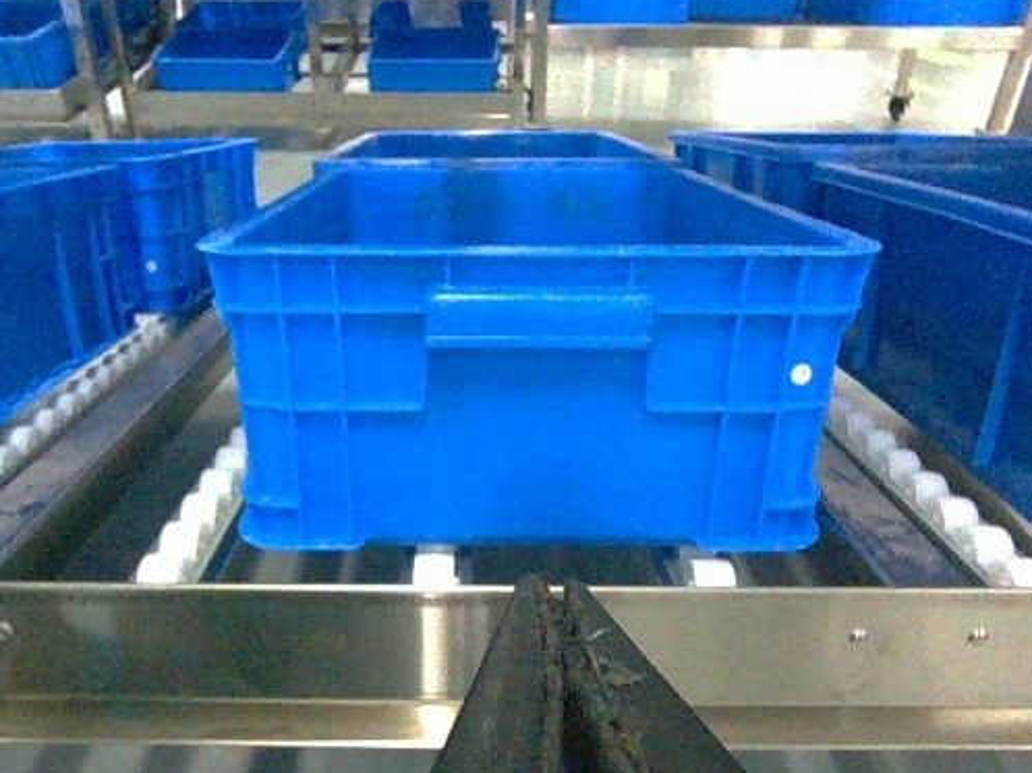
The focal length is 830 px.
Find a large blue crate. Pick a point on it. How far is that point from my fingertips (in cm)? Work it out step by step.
Where the fingertips would meet: pixel (536, 641), depth: about 10.1 cm
Large blue crate: pixel (421, 316), depth: about 38.2 cm
Forward = object depth - fingertip depth = 38.2 - 10.1 = 28.1 cm
Right of the fingertips: about -2.8 cm
Down from the fingertips: about -8.7 cm
Total distance = sqrt(forward^2 + right^2 + down^2) = sqrt(28.1^2 + (-2.8)^2 + (-8.7)^2) = 29.5 cm
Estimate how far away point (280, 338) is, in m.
0.389
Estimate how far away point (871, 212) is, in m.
0.678
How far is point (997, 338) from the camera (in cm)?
51.9
